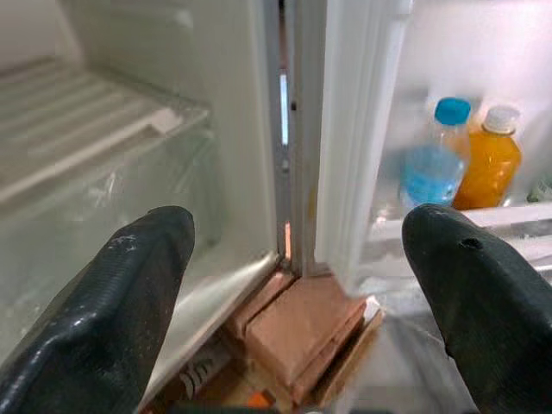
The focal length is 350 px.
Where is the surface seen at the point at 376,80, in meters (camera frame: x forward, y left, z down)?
(0.253, -0.072, -0.092)

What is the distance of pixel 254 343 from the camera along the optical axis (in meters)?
0.530

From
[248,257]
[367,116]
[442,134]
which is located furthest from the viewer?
[248,257]

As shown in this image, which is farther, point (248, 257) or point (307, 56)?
point (248, 257)

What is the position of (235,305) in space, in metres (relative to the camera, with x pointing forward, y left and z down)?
(0.504, 0.059, 0.141)

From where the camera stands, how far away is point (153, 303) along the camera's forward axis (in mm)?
70

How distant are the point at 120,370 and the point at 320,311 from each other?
1.631 ft

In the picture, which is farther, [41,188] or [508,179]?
[508,179]

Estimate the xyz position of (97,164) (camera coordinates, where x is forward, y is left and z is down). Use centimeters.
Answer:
(34.8, 17.8, -4.3)

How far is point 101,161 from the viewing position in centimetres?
34.9

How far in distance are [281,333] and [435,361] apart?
0.341m

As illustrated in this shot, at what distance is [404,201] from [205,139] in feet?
0.840

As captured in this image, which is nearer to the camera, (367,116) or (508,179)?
(367,116)

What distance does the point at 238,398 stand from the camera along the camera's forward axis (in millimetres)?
603

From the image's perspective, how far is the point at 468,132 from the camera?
37.2cm

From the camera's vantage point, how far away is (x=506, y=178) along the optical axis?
38.3 cm

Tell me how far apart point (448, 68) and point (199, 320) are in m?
0.410

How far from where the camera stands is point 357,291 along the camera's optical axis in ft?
1.442

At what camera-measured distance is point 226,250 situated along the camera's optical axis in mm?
541

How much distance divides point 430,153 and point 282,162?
6.37 inches

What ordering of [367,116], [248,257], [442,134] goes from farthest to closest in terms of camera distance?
1. [248,257]
2. [442,134]
3. [367,116]

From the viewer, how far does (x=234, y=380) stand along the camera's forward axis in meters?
0.624

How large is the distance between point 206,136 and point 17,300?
10.35 inches
